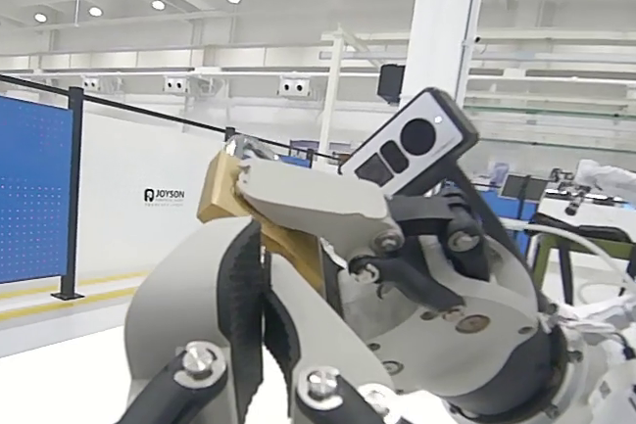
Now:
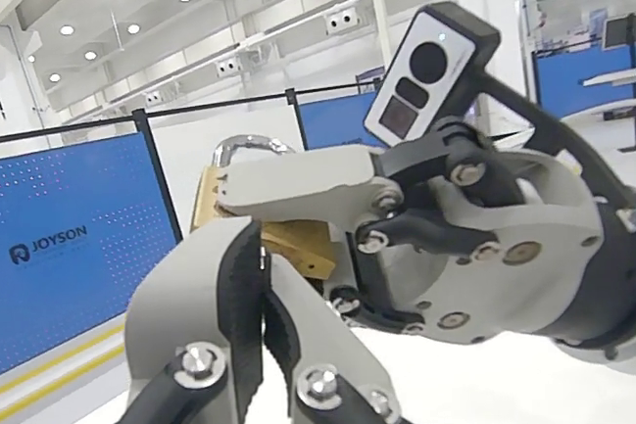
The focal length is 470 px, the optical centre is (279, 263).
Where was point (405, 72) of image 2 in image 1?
[393, 137]
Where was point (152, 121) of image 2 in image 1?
[86, 104]
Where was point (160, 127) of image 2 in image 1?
[91, 113]
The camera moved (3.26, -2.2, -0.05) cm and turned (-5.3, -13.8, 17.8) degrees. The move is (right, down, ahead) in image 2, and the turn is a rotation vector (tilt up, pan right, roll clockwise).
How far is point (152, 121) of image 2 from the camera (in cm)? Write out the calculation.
In image 1: (86, 104)
Lens distortion: small
Without the rotation = (86, 104) rotated by (5.3, 13.8, -17.8) degrees = (160, 116)
Disparity in x = 160 - 152 = 8 px, too small to triangulate
Estimated depth: about 275.5 cm
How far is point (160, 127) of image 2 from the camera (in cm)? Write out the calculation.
In image 1: (91, 113)
Lens distortion: small
Without the rotation = (91, 113) rotated by (5.3, 13.8, -17.8) degrees = (167, 123)
Disparity in x = 167 - 160 = 7 px, too small to triangulate
Estimated depth: about 269.5 cm
